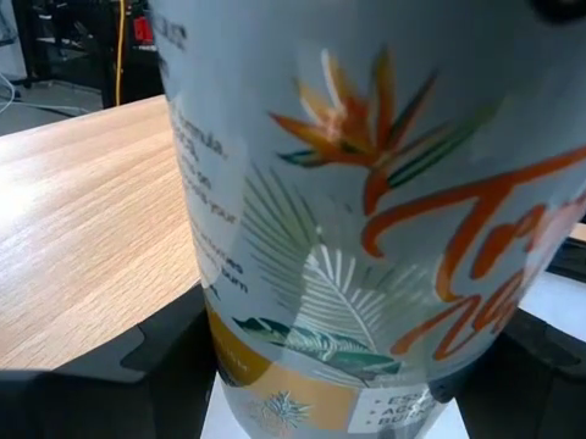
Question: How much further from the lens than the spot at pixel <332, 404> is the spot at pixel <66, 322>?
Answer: My estimate is 5.2 centimetres.

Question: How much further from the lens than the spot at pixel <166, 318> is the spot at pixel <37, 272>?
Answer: My estimate is 6.9 centimetres.

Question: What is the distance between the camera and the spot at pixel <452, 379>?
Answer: Approximately 7.2 centimetres.

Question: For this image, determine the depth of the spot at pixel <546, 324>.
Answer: About 7.3 centimetres.

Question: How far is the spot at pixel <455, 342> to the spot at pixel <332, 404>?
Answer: roughly 2.5 centimetres

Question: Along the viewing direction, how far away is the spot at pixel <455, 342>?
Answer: The spot at pixel <455, 342> sits about 6.4 centimetres away.

